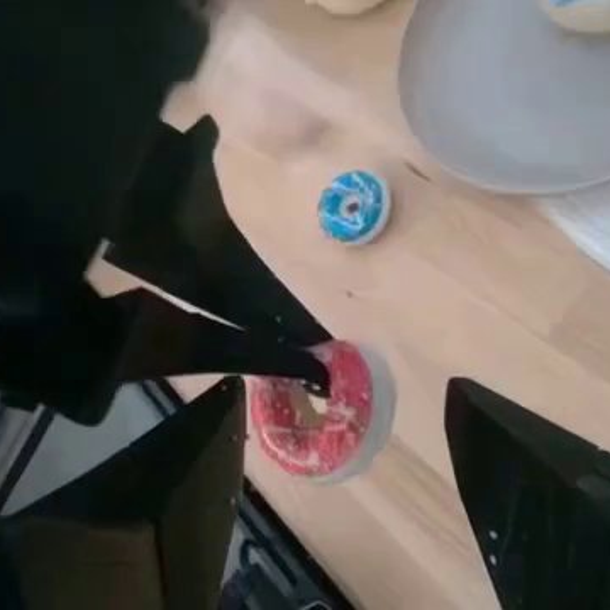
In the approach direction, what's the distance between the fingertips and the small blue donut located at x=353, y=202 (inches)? 10
